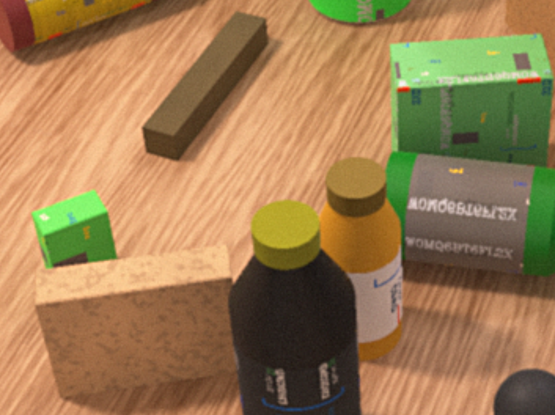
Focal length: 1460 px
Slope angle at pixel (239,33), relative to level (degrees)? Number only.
1
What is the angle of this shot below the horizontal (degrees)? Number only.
44
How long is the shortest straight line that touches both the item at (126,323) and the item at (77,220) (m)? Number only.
0.046
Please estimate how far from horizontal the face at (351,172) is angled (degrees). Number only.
0
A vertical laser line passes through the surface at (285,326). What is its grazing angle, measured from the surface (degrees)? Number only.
27
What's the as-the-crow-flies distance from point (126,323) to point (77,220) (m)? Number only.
0.080
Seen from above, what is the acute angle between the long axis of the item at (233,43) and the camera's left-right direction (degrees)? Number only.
64
